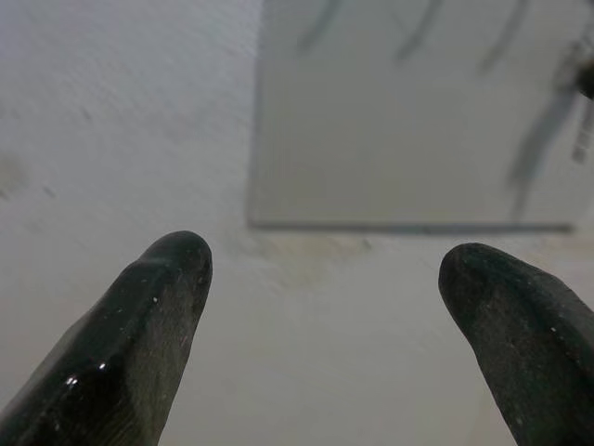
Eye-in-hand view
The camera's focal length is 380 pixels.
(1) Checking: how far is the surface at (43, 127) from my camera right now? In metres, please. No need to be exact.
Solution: 0.20 metres.
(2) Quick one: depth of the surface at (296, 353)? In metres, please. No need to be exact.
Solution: 0.30 metres.
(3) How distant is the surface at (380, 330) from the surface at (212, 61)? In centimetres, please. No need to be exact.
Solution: 24 centimetres.
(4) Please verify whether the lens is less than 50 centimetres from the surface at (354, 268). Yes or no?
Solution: Yes.
